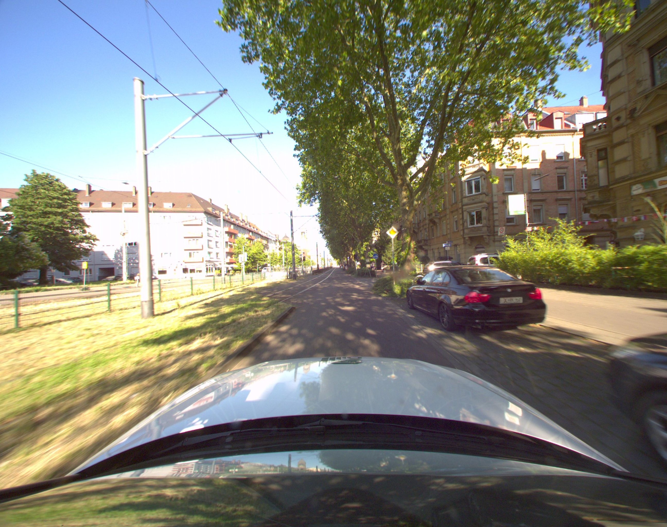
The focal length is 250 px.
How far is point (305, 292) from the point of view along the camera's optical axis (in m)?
15.0

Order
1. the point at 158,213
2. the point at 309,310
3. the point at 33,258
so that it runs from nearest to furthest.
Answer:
the point at 309,310 → the point at 33,258 → the point at 158,213

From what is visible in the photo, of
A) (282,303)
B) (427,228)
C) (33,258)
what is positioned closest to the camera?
(282,303)

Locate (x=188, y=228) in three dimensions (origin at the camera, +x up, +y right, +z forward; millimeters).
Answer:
(7743, -34733, 57941)

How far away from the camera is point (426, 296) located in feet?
21.6

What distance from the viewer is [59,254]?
116ft

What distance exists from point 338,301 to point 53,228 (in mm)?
46457

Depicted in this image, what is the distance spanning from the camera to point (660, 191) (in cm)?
1172

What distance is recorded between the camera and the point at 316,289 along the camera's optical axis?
55.2 feet

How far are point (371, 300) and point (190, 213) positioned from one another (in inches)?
2387

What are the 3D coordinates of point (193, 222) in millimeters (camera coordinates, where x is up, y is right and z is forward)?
(8839, -33356, 57352)

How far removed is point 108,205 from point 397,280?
70423 millimetres

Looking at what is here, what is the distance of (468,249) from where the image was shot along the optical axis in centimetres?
2968

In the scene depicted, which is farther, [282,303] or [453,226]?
[453,226]

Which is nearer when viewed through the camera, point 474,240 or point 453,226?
point 474,240

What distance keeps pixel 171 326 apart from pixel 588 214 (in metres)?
19.7

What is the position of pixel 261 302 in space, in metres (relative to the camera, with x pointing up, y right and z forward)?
(-1.75, -3.39, 11.04)

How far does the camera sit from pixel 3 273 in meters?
30.8

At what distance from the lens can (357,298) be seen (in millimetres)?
11745

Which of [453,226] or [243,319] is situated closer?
[243,319]

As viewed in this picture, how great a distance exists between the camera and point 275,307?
370 inches

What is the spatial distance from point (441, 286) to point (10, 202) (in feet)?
278

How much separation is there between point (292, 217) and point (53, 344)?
23.3 m
